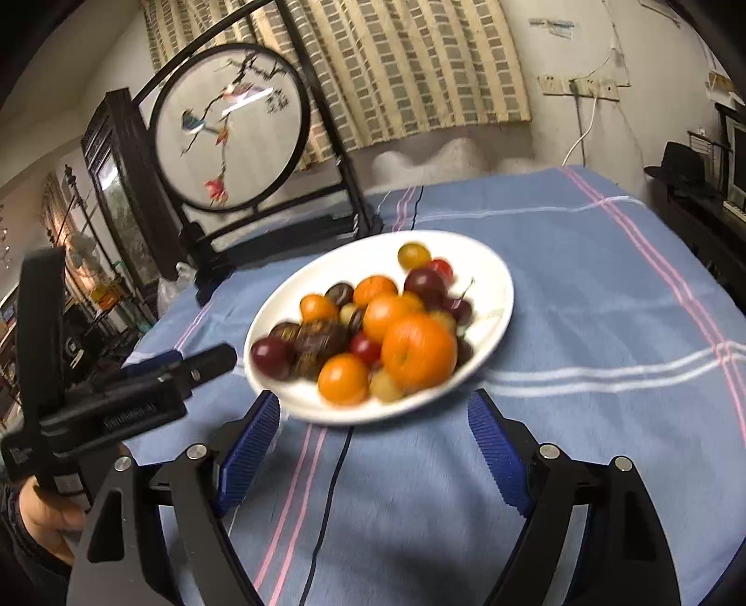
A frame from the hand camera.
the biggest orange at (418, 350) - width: 5 centimetres
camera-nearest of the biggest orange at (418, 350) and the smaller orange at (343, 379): the biggest orange
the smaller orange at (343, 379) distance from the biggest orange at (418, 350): 6 centimetres
